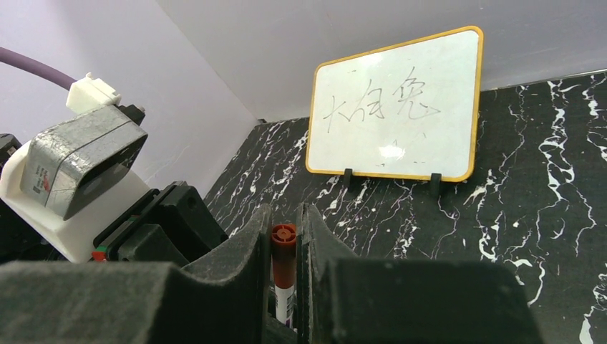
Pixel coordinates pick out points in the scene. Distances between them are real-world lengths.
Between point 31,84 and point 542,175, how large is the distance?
866 millimetres

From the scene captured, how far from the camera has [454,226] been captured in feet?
1.301

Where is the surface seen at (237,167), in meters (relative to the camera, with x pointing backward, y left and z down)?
(-0.831, 0.178, -0.021)

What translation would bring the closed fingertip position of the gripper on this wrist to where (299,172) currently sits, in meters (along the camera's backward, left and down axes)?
(-0.509, 0.001, -0.023)

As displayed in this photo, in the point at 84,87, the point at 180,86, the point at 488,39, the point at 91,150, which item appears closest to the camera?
the point at 91,150

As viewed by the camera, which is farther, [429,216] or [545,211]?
[429,216]

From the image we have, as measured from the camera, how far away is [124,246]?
0.488 ft

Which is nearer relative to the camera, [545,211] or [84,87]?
[84,87]

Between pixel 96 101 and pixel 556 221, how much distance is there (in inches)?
16.96

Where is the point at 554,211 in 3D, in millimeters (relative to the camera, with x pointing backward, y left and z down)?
(-343, -280, 40)

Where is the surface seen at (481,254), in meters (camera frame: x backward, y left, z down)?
(-0.356, -0.205, 0.092)

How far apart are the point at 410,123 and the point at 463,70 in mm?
97

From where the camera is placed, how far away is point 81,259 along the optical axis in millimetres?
147

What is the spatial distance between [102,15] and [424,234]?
2.574 feet

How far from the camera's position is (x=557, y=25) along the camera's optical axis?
0.427m

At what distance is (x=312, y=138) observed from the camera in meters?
0.596

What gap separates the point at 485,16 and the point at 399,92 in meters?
0.167

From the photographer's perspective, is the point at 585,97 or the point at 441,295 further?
the point at 585,97

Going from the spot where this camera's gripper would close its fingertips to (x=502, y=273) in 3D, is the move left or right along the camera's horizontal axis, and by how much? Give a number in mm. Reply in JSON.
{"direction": "right", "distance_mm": 30}

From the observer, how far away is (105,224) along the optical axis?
0.522ft

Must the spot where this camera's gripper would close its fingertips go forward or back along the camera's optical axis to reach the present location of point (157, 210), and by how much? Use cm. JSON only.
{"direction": "forward", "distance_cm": 2.5}

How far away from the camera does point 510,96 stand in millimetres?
482

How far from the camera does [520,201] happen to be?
37.1 centimetres

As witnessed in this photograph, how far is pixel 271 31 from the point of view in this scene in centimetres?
67.2

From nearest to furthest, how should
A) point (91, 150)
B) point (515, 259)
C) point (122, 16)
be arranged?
1. point (91, 150)
2. point (515, 259)
3. point (122, 16)

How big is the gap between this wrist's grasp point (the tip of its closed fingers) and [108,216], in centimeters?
9.5

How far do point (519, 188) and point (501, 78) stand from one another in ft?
0.738
